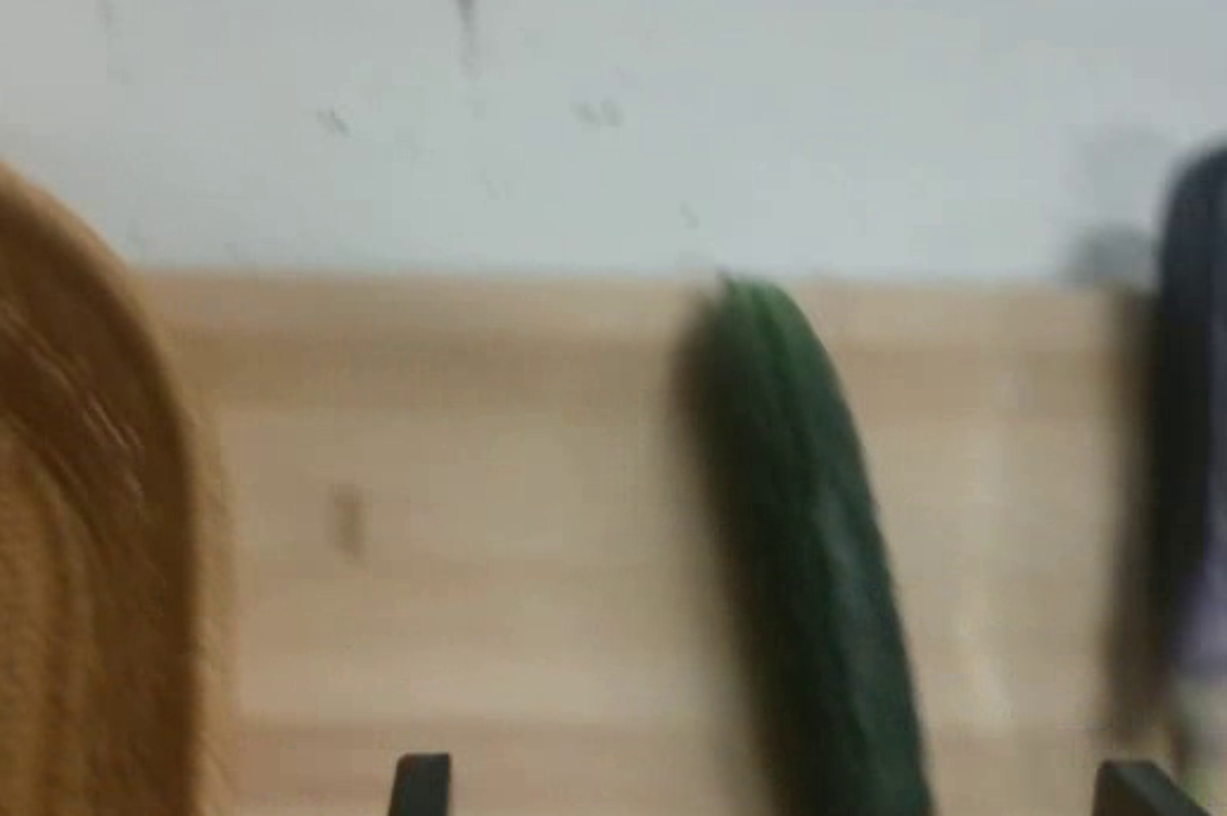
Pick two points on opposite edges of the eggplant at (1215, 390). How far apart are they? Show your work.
True span ~ 17.9 cm
Edge pixels: (1215, 148), (1215, 772)
Apparent span = 772 - 148 = 624 px
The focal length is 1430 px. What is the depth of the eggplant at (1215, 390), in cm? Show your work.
Depth = focal length * true span / apparent span = 1430 * 17.9 / 624 = 41.0 cm
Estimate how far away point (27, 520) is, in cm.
40.0
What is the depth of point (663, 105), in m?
0.466
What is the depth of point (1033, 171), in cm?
46.2
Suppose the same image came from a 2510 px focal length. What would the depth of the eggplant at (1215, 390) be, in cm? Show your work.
Depth = focal length * true span / apparent span = 2510 * 17.9 / 624 = 72.0 cm
